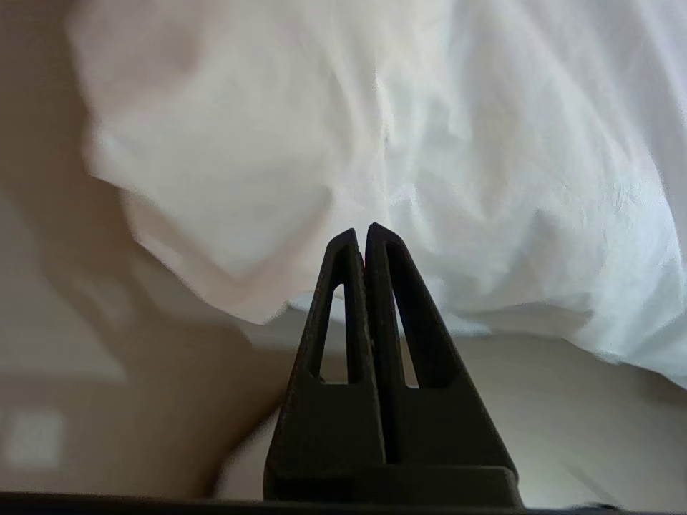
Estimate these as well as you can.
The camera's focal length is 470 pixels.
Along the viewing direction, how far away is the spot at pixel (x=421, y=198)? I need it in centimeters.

36.5cm

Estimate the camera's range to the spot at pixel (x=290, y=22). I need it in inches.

12.1in

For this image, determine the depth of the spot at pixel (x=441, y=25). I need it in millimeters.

365mm

